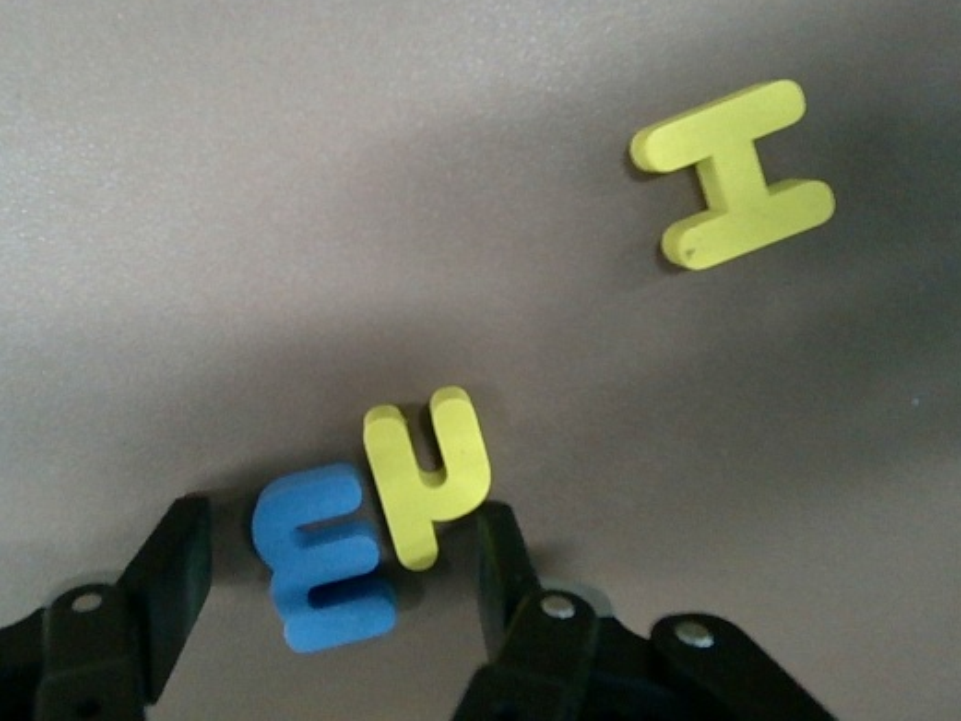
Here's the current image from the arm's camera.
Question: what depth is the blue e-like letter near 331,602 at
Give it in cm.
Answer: 14.9 cm

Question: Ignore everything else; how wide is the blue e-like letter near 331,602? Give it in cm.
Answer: 2.2 cm

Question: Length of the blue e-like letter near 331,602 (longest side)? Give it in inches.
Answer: 1.4 in

